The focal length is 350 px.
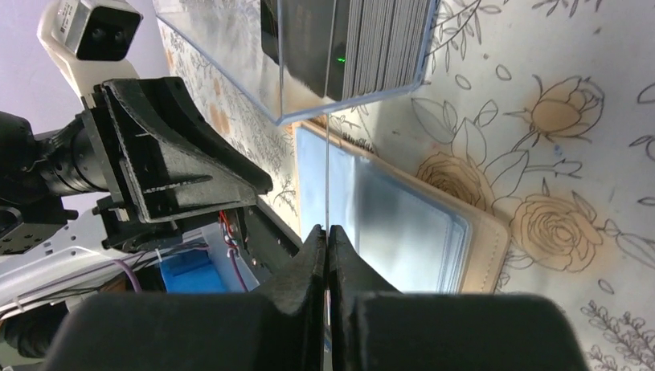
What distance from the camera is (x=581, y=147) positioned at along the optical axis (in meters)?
0.097

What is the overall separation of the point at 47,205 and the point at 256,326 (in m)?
0.360

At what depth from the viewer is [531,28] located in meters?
0.100

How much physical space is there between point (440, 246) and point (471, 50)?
7.8 cm

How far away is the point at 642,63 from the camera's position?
8.2 centimetres

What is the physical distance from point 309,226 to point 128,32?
19.5 centimetres

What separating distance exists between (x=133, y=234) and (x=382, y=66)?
1.376 ft

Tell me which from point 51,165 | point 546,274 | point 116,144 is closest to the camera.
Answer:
point 546,274

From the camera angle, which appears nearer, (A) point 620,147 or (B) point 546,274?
(A) point 620,147

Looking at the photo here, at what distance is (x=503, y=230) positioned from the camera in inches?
4.88

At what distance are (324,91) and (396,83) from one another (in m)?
0.029

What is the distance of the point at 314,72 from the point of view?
0.128 metres

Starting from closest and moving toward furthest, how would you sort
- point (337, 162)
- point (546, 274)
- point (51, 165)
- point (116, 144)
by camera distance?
1. point (546, 274)
2. point (337, 162)
3. point (116, 144)
4. point (51, 165)

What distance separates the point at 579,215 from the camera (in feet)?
0.337

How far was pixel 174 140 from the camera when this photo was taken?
0.242m

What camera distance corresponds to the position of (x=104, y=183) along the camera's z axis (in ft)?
0.879

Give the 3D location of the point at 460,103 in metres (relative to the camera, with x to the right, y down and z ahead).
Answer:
(0.049, -0.030, 0.128)

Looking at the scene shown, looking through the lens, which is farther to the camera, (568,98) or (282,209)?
(282,209)

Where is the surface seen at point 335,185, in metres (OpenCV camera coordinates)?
(0.005, 0.000, 0.208)

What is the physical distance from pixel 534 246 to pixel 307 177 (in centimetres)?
14.8

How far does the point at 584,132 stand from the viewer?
0.096m

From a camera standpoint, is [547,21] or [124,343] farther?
[547,21]

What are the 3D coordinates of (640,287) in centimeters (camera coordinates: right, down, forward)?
(8.6, 2.8, 9.4)
